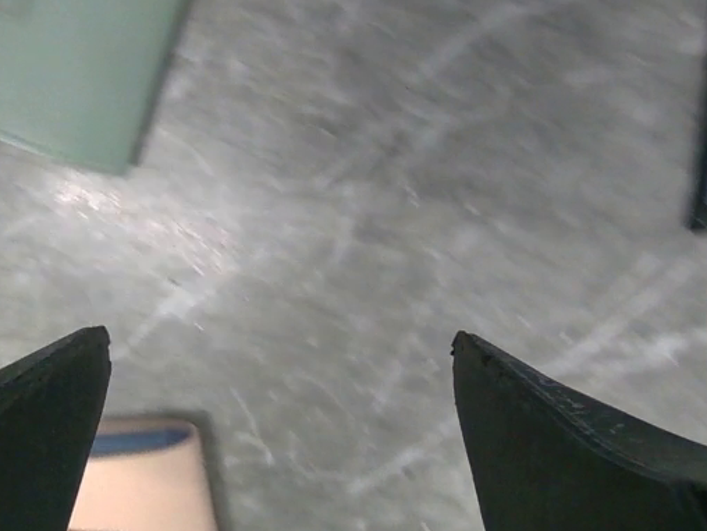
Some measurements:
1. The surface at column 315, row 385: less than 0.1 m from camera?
No
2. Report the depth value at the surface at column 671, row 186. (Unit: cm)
26.0 cm
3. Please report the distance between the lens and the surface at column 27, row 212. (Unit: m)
0.243 m
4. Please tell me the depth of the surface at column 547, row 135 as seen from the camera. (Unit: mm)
249 mm
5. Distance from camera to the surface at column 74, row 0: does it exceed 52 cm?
No
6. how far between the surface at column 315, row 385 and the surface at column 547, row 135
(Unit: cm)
14.9 cm
